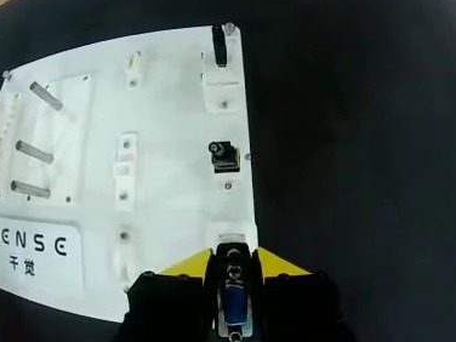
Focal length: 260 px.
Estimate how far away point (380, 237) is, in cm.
17.3
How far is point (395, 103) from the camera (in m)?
0.20
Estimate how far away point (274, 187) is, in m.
0.18
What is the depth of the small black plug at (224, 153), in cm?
17.6
